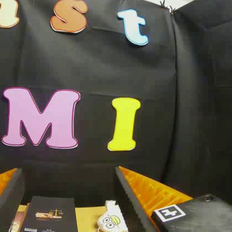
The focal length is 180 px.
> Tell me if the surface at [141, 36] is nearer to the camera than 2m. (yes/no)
Yes.
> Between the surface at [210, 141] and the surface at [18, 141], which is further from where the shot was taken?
The surface at [210, 141].
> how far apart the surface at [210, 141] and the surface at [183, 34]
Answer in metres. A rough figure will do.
0.82m.
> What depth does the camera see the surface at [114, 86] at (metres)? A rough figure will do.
0.93m.
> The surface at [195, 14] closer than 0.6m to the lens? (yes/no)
No.
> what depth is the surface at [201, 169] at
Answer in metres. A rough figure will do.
0.90m.
